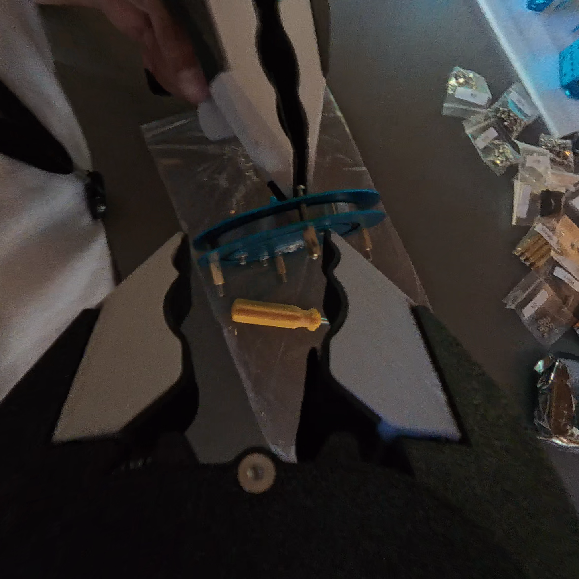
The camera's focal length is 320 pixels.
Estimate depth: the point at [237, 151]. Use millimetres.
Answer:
About 269 millimetres.
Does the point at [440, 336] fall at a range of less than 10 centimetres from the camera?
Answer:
yes
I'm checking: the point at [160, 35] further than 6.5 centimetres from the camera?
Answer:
yes
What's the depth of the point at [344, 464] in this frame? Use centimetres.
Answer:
Roughly 5.6 centimetres from the viewpoint.
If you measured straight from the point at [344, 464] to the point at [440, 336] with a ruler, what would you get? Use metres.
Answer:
approx 0.045 metres
